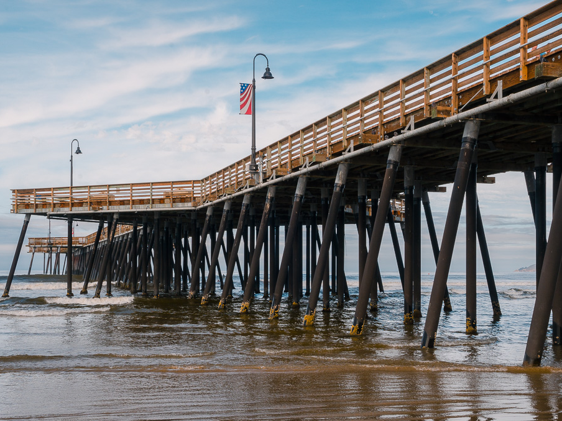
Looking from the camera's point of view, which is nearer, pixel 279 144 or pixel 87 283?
pixel 279 144

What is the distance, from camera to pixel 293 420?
6663mm

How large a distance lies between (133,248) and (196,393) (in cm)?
2950

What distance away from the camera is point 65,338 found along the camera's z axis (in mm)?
15951

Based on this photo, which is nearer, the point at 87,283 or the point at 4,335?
the point at 4,335

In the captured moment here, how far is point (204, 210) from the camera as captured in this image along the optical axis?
31.2 metres

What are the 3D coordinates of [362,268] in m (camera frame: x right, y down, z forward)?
(2.53, 1.81, 18.94)

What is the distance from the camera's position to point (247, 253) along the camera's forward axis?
33.9m

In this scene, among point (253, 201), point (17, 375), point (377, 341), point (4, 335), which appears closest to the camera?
point (17, 375)

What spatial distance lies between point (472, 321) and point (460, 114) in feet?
19.4

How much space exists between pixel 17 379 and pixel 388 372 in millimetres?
6022

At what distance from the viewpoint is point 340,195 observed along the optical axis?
16.7 meters

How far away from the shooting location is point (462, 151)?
38.1 ft

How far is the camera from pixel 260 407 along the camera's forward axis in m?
7.47

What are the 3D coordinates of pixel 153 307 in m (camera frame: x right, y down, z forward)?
(-5.49, 4.16, 26.29)

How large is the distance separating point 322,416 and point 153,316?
15.9 m

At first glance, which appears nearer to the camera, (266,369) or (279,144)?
(266,369)

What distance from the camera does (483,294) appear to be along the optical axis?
4114 centimetres

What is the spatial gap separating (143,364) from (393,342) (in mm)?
5508

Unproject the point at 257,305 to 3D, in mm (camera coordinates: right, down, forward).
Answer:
(-1018, 4145, 26662)

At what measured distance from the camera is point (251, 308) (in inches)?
977

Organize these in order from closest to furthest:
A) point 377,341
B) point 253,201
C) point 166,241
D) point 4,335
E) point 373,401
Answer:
point 373,401 < point 377,341 < point 4,335 < point 253,201 < point 166,241

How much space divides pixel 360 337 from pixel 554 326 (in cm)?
426
